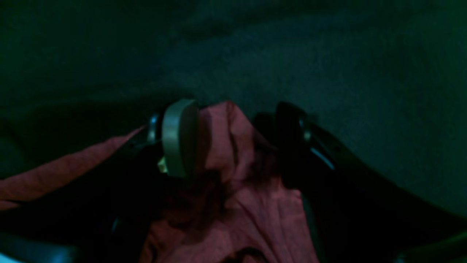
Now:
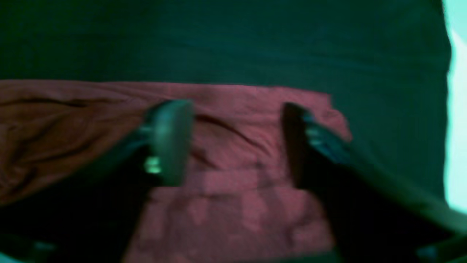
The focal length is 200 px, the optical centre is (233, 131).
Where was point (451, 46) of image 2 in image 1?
out of view
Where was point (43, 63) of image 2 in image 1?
out of view
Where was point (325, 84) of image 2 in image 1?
[257, 95]
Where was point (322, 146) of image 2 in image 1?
on the gripper
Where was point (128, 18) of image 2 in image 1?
out of view
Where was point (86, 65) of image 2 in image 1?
out of view
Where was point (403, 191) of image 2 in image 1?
on the gripper
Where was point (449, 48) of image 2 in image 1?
out of view
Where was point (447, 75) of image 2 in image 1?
out of view
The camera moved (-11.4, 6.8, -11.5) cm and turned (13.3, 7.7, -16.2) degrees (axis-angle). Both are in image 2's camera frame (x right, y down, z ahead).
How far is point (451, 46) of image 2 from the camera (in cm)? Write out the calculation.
In image 1: out of view, so can't triangulate
Depth by eye ≈ 26.7 cm
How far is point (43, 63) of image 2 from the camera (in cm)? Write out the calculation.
In image 1: out of view, so can't triangulate
Depth by eye ≈ 22.5 cm
